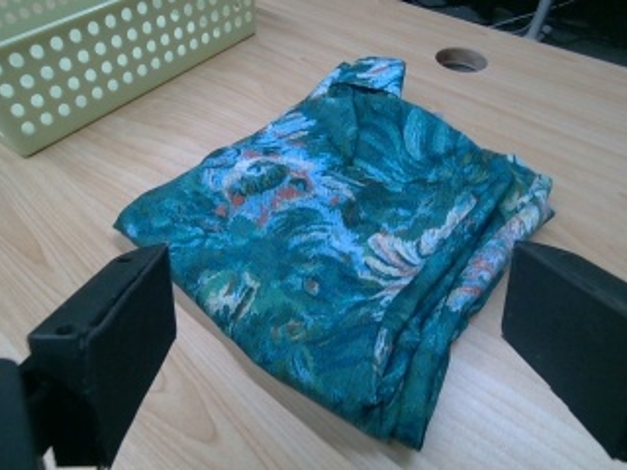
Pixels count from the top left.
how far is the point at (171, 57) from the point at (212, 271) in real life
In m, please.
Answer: 0.242 m
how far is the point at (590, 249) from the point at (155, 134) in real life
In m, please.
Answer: 0.322 m
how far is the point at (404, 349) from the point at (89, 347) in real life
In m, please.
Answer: 0.160 m
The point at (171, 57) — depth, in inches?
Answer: 14.9 in
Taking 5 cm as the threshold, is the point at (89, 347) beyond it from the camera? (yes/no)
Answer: Yes
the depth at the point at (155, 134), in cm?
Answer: 34.0 cm
